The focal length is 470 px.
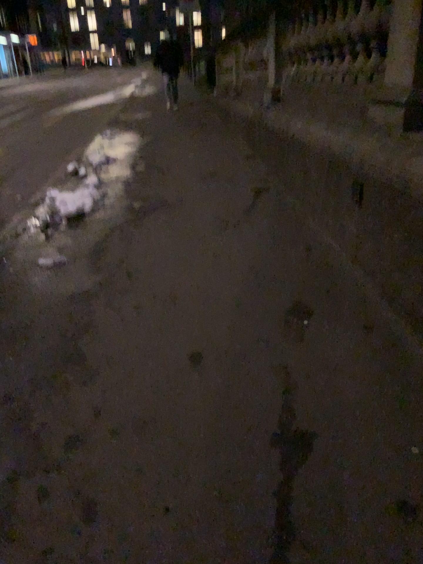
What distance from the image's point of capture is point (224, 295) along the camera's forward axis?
2.64 meters

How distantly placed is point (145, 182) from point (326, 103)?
1.88m

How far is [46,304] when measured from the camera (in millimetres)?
2723

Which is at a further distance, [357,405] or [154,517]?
[357,405]

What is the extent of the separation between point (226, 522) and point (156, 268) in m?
1.75

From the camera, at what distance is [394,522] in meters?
1.36

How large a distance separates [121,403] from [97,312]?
777 millimetres

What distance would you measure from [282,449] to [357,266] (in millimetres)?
1384

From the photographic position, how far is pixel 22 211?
13.3 ft

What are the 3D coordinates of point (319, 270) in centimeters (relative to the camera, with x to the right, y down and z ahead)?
(65, -3, 280)

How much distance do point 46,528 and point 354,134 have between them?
98.0 inches

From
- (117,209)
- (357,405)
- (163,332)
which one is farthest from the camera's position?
(117,209)

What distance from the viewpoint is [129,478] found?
5.16 feet

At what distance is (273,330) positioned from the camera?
7.53 ft

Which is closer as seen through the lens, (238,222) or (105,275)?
(105,275)

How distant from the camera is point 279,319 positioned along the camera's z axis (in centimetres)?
239

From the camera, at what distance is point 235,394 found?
74.6 inches

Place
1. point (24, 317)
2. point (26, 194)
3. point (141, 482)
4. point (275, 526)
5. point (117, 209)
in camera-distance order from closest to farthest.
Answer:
point (275, 526)
point (141, 482)
point (24, 317)
point (117, 209)
point (26, 194)

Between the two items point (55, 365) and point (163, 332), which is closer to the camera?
point (55, 365)

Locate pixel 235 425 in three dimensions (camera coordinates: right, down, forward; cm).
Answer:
(9, 56, 174)

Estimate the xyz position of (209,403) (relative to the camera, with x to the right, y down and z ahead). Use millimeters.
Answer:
(-5, 507, 1861)

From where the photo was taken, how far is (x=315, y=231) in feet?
10.7

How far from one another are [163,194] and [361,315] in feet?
8.03
